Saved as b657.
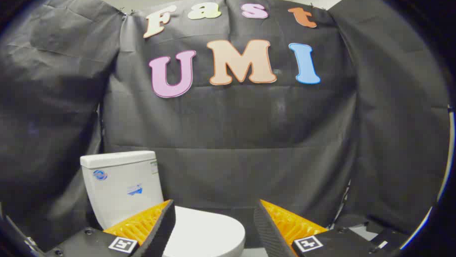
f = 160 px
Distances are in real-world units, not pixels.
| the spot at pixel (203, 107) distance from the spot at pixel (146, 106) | 34cm |
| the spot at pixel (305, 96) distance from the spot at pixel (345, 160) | 49cm |
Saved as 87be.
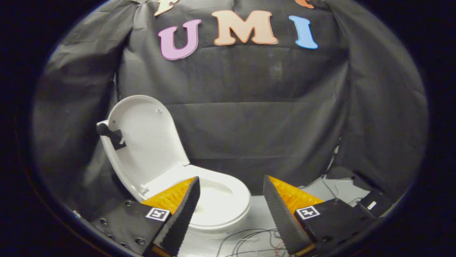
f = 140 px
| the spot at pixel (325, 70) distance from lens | 59cm |
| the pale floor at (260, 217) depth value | 57cm |
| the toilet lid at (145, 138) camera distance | 50cm |
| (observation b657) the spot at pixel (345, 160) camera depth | 77cm |
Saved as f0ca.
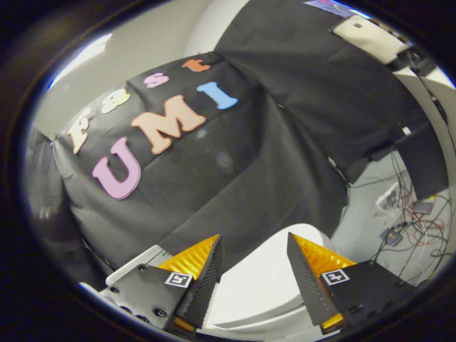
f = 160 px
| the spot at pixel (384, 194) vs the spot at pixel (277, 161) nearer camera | the spot at pixel (384, 194) |
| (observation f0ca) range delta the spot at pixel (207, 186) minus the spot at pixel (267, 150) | -14cm |
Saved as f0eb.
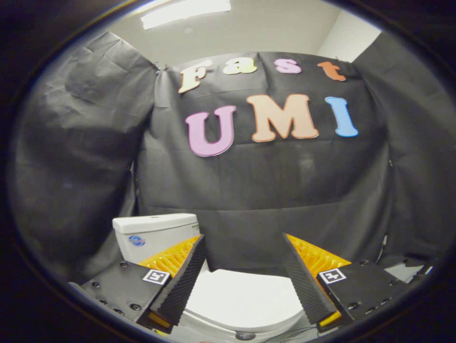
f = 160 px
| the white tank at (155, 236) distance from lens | 41cm |
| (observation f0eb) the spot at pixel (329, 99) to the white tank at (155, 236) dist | 112cm |
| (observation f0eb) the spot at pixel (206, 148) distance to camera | 81cm |
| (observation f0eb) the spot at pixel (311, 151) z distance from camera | 69cm |
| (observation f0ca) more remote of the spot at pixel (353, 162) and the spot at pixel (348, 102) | the spot at pixel (353, 162) |
